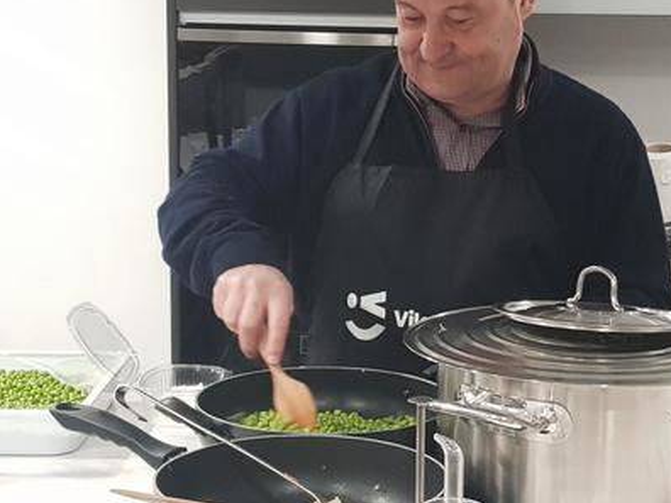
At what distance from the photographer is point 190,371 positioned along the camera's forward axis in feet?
5.36

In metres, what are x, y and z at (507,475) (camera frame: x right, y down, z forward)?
(0.16, 0.21, 1.13)

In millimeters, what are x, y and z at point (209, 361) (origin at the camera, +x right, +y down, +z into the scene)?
(-297, 260, 2875)

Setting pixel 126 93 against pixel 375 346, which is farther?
pixel 126 93

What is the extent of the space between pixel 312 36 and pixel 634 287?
3.66 ft

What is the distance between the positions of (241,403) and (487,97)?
2.21 ft

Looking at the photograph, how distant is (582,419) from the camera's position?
1075 mm

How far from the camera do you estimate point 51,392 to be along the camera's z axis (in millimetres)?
1507

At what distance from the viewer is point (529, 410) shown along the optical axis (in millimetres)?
1070

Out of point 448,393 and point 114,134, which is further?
point 114,134

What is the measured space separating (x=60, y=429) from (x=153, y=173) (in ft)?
5.13

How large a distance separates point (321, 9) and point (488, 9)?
0.86m

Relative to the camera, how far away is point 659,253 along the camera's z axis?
178cm

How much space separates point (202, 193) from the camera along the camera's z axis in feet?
5.87

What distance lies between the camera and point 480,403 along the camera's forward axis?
1.09 m

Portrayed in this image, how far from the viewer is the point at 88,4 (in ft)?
9.53

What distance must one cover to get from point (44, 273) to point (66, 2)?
667 millimetres

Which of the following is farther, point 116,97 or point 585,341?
point 116,97

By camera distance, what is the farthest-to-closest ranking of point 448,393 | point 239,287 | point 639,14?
point 639,14, point 239,287, point 448,393

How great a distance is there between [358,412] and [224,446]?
0.28 m

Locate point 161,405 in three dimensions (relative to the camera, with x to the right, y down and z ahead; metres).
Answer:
(-0.18, 0.16, 1.26)

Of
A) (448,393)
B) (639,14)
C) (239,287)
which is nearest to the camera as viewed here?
(448,393)

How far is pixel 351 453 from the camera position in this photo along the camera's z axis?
124 centimetres
